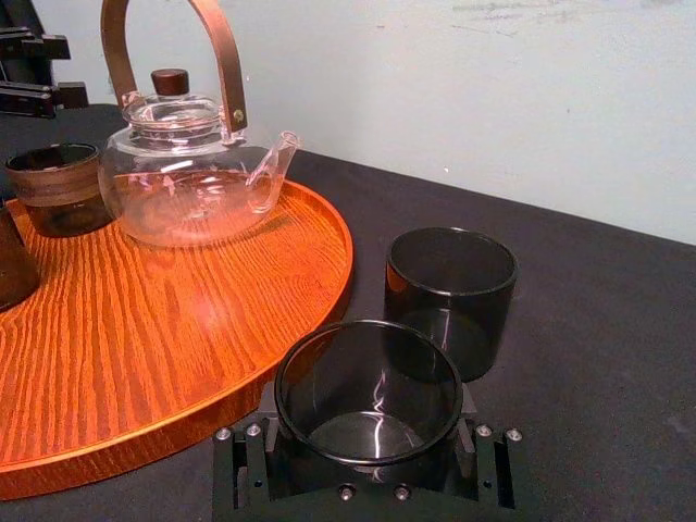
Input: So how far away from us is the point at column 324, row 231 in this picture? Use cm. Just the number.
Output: 35.7
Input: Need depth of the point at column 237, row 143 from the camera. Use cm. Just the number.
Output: 31.5
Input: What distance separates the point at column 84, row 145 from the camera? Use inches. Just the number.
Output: 14.7
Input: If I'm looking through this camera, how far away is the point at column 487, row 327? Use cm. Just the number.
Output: 20.7
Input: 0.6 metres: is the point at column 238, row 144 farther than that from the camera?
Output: nope
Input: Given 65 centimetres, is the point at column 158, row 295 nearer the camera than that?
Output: yep
